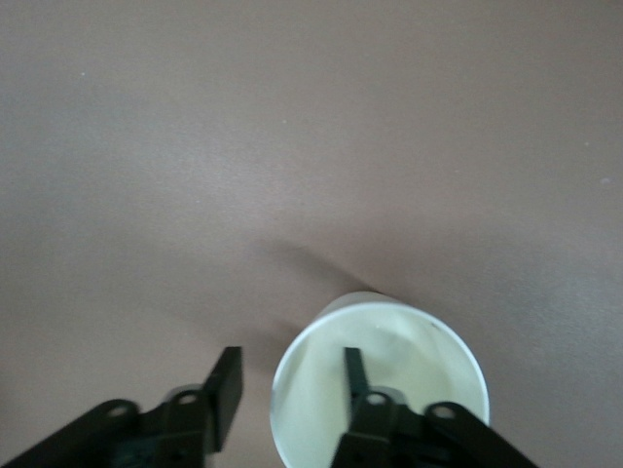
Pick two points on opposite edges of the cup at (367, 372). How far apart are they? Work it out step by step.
True span ≈ 7.3 cm
Edges: (272, 398), (465, 346)
Apparent span = √((465 - 272)² + (398 - 346)²) = 200 px
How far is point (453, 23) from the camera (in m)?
0.205
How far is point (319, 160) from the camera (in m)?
0.213
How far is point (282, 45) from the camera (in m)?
0.212
